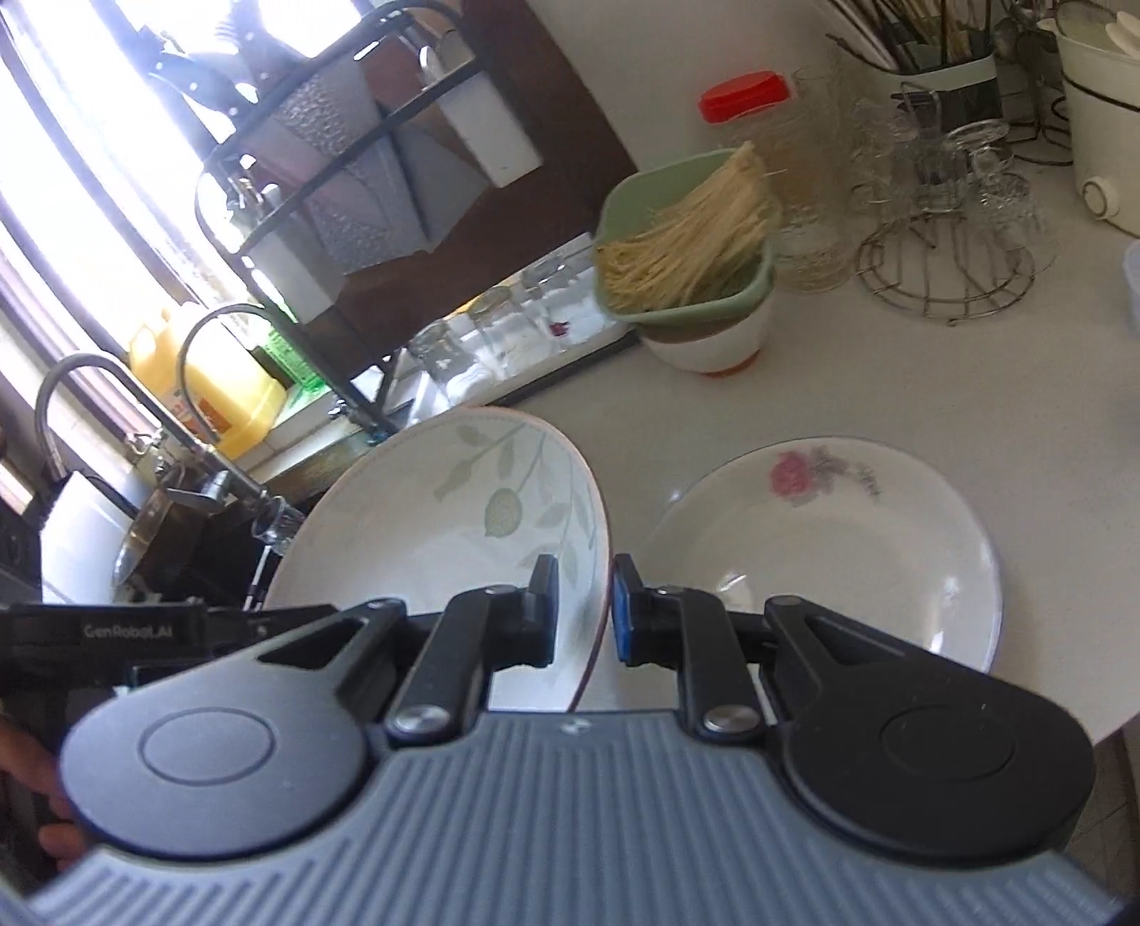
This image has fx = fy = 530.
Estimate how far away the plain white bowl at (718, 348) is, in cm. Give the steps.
True size ≈ 8.4 cm
Opposite edges: (658, 357), (768, 328)
Size in the image = √((768 − 658)² + (357 − 328)²) = 114 px
Distance from the camera = focal length × true size ÷ size in the image = 530 × 8.4 ÷ 114 = 39.1 cm
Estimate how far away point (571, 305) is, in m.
0.53
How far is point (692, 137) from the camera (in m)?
0.48
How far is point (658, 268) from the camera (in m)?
0.36
